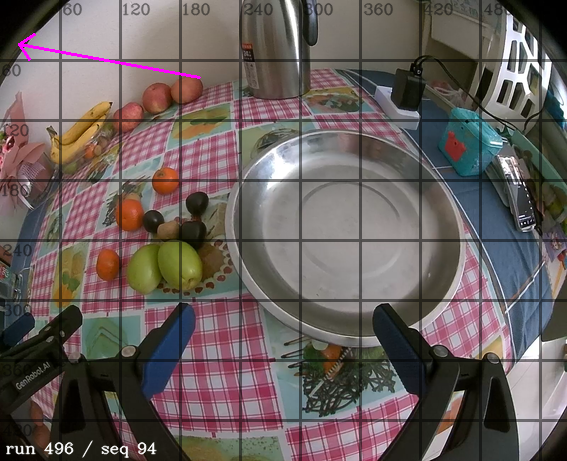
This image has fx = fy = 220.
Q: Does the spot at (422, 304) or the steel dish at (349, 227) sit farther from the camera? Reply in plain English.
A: The steel dish at (349, 227) sits farther back.
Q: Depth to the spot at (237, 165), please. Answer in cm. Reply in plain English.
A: 25.9 cm, roughly.
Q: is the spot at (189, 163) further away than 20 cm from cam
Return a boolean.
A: True
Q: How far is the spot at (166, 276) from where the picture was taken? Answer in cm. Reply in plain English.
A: I'd estimate 17.1 cm.
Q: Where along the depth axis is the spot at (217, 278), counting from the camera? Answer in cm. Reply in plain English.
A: Approximately 19.5 cm.
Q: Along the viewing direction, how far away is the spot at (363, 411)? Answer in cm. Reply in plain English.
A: Around 12.7 cm.
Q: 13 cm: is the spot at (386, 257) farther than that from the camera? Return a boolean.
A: True
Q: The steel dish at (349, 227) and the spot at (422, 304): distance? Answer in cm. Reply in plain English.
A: Approximately 10.3 cm.
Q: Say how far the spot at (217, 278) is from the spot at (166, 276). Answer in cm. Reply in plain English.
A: Roughly 4.8 cm in a straight line.
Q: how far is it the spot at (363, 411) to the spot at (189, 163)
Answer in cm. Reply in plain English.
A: The distance is about 34.7 cm.
